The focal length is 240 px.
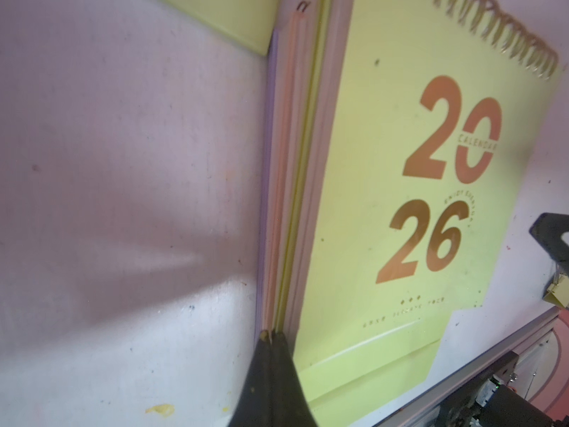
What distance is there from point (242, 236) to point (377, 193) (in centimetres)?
6.1

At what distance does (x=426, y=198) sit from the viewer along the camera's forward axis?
103 millimetres

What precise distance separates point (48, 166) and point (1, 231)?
0.024 metres

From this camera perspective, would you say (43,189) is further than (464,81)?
No

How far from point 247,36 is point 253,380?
0.107 metres

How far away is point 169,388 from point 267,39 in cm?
15.3

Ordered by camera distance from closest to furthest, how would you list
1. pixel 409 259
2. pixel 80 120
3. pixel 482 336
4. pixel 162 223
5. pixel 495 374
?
pixel 80 120 < pixel 162 223 < pixel 409 259 < pixel 482 336 < pixel 495 374

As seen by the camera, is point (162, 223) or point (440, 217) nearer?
point (162, 223)

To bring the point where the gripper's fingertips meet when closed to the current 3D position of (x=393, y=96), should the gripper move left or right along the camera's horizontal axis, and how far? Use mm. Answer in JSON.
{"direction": "right", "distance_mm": 41}

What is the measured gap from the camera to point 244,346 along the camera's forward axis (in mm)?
132

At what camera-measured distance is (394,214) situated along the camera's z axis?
9.7 cm

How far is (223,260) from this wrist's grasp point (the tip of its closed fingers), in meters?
0.039

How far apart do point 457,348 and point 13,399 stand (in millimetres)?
379

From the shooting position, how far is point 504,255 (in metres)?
0.284

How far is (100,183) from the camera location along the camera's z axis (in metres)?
0.078

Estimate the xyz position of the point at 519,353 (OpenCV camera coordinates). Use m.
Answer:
(0.398, 0.223, 0.442)

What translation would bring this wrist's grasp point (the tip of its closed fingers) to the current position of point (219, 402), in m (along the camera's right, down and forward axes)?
(-0.030, 0.051, 0.038)

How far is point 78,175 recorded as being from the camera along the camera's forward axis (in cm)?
7.4

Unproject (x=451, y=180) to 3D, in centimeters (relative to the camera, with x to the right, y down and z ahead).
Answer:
(7.1, -1.3, 10.8)

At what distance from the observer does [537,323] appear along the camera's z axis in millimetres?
453

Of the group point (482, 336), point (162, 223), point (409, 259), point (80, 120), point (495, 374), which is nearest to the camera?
point (80, 120)

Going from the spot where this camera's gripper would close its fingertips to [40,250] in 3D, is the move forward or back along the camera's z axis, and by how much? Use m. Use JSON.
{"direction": "back", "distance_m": 0.022}

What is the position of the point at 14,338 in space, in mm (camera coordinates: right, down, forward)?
(-95, 41, 77)

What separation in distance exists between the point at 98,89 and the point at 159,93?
0.058 feet

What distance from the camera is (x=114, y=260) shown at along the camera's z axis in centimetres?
8.7

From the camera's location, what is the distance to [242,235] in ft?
0.367

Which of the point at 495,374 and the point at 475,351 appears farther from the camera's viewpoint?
the point at 495,374
